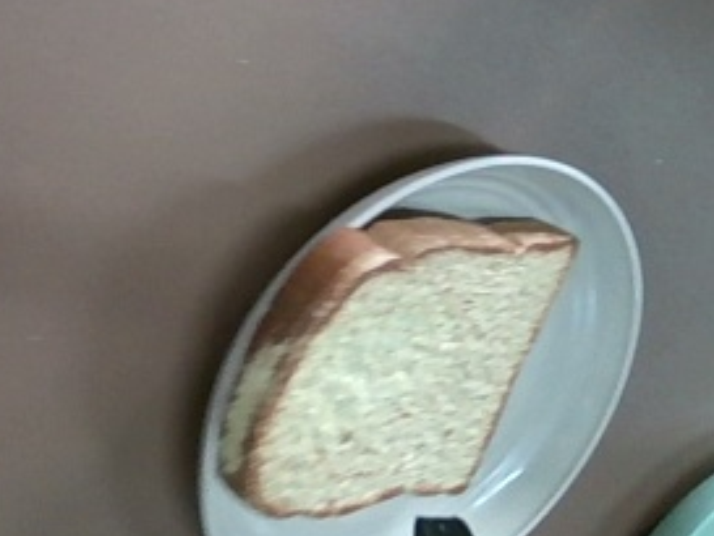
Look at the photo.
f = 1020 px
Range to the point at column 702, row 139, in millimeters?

About 458 mm.

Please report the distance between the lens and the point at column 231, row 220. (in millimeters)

About 328 mm.

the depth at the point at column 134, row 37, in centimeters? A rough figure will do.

About 28 cm.

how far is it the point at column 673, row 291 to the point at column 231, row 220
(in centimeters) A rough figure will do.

About 25 cm.

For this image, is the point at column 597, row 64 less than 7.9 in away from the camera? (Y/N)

N.

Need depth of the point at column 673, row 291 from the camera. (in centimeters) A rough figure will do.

About 50 cm.

